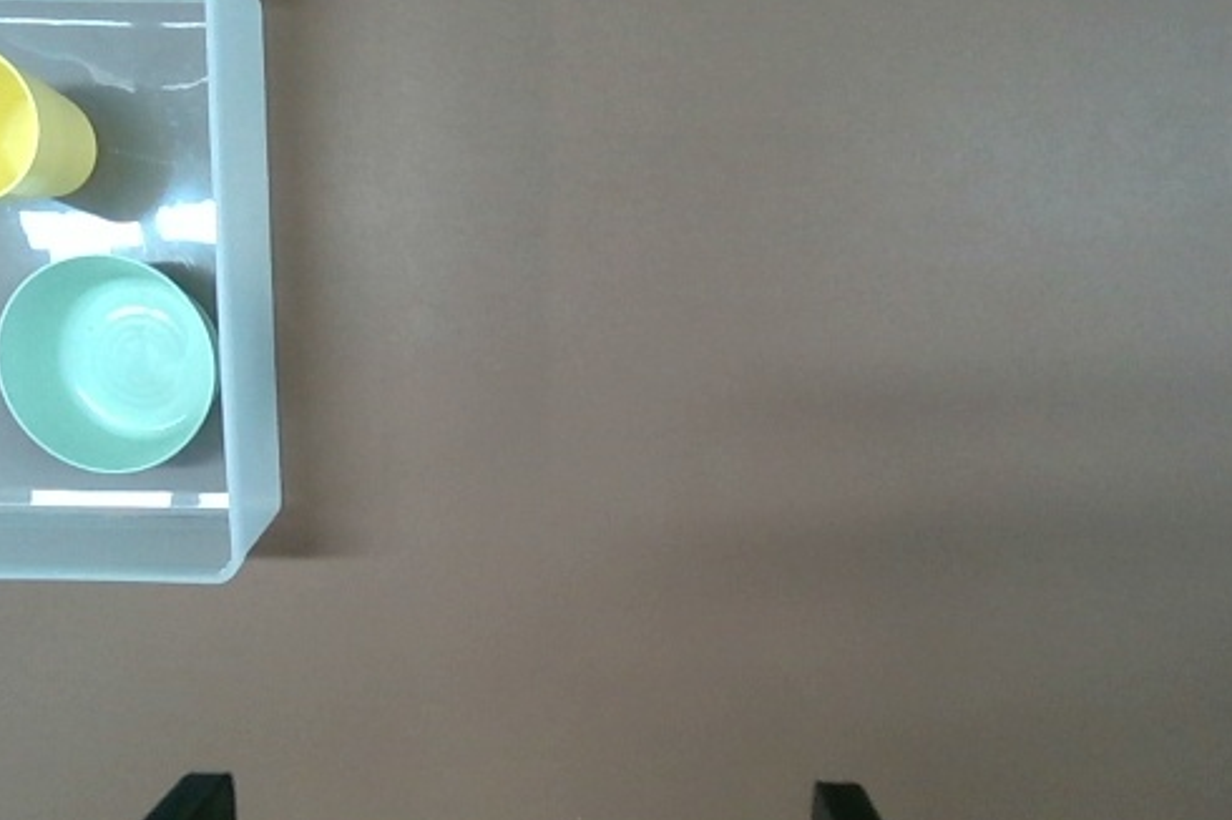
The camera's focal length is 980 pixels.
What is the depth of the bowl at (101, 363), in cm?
54.9
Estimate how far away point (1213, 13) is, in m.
0.543
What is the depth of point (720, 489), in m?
0.589
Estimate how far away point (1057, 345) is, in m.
0.576
